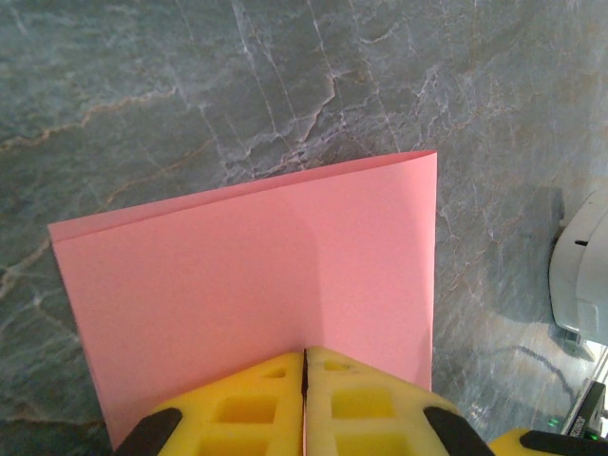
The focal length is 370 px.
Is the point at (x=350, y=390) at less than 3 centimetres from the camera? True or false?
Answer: False.
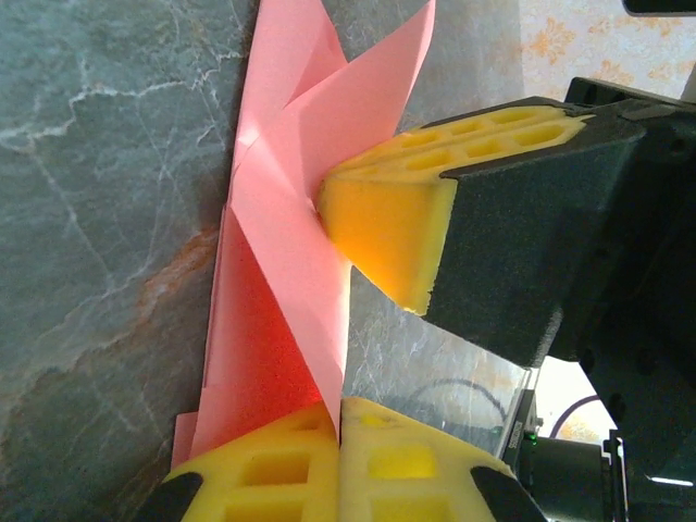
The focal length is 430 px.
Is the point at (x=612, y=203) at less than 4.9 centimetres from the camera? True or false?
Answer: False.
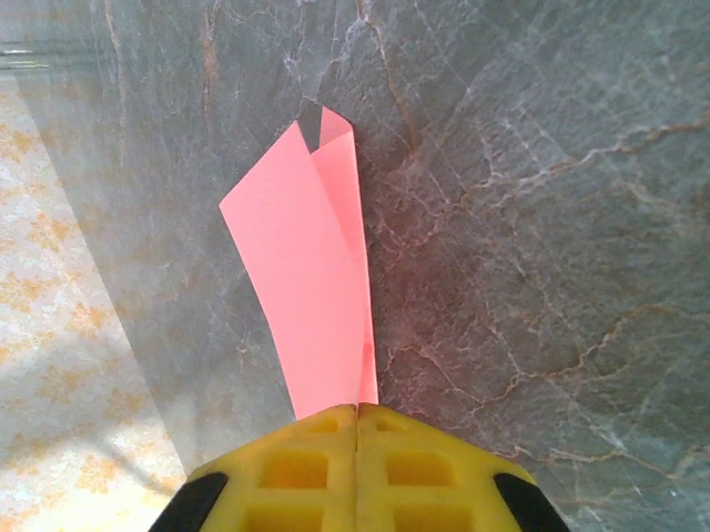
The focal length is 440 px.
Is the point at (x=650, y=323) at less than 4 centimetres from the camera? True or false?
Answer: False.
